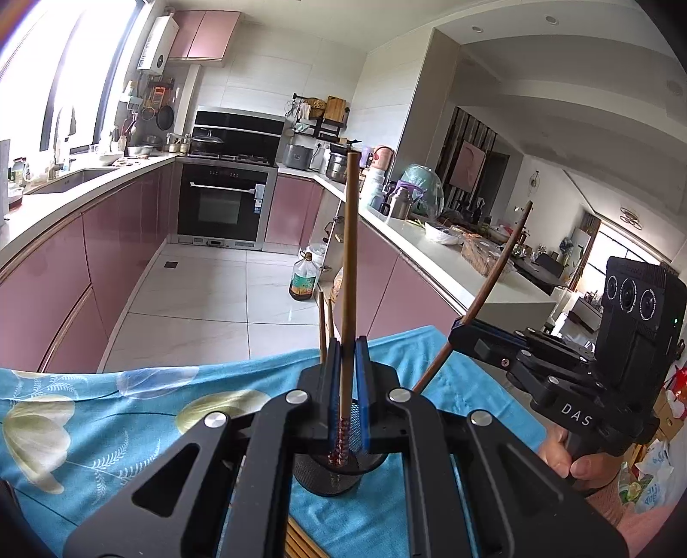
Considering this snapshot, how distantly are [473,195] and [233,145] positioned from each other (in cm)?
342.8

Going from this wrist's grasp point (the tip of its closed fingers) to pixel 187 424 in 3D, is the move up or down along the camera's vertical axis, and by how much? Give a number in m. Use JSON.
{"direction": "down", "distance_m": 0.146}

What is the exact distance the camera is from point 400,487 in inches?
9.84

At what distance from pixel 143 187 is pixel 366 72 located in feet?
7.65

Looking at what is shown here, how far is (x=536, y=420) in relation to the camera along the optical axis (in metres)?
0.39

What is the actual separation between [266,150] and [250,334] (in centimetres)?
178.5

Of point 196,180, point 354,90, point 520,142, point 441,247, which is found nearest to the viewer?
point 441,247

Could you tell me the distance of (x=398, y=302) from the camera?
99.2 centimetres

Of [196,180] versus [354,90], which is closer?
[196,180]

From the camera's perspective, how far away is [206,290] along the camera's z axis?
164.7cm

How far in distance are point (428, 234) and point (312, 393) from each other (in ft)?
3.57

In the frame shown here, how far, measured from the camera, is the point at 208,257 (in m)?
2.03

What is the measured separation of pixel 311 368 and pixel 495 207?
4.90 m

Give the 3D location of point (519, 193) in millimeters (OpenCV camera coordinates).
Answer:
(3218, -1549, 3944)

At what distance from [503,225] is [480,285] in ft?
6.38

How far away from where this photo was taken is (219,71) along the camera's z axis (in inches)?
70.45

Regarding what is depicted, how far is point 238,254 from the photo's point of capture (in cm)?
222.0

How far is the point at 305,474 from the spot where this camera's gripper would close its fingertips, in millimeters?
201

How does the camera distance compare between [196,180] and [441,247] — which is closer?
[441,247]

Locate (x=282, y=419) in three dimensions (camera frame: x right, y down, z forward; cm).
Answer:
(-1.9, 4.2, 6.9)

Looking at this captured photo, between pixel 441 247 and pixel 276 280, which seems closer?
pixel 441 247

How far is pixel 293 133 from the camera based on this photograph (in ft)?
7.77

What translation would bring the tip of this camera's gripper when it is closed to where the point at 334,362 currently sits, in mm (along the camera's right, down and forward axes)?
(-4, -1, -28)

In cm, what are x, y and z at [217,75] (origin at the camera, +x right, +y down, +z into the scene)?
(-126.8, -199.5, 180.7)

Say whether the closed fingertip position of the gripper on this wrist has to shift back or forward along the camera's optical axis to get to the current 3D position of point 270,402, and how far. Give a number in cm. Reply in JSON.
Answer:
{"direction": "back", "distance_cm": 5.4}

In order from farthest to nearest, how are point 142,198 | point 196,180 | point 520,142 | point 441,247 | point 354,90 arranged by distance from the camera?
point 520,142 → point 354,90 → point 196,180 → point 142,198 → point 441,247

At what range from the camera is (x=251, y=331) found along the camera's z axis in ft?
4.80
